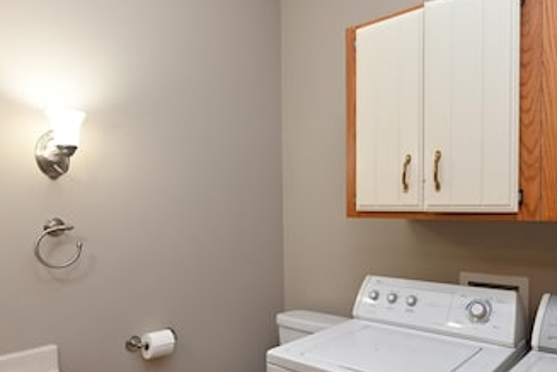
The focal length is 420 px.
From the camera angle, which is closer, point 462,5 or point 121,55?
point 462,5

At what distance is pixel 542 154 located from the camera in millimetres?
1237

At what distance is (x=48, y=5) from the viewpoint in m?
1.90

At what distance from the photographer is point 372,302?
5.75 feet

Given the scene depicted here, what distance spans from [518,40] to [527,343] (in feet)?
3.64

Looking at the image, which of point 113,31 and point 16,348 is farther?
point 113,31

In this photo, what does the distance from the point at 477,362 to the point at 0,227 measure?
1.76 m

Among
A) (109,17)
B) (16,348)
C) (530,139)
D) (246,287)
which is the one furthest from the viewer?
(246,287)

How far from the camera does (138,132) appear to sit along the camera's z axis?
2098mm

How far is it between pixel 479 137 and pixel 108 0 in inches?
65.9

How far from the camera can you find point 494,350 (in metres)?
1.31

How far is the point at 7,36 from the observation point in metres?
1.80

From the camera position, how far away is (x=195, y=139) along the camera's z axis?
228cm

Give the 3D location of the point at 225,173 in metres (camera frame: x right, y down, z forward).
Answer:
(-0.26, -0.06, 2.40)

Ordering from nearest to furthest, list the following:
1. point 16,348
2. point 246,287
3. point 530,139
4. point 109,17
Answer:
1. point 530,139
2. point 16,348
3. point 109,17
4. point 246,287

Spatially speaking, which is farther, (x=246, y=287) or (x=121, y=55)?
(x=246, y=287)

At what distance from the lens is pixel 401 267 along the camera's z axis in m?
2.04

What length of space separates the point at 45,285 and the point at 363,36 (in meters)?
1.62

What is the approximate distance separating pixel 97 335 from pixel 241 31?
5.62 ft

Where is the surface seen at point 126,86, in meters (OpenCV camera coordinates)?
(-0.65, -0.43, 2.08)

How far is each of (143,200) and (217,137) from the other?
52 cm

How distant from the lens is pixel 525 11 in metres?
1.30

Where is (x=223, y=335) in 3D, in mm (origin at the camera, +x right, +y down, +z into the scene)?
(-274, 825, 2326)
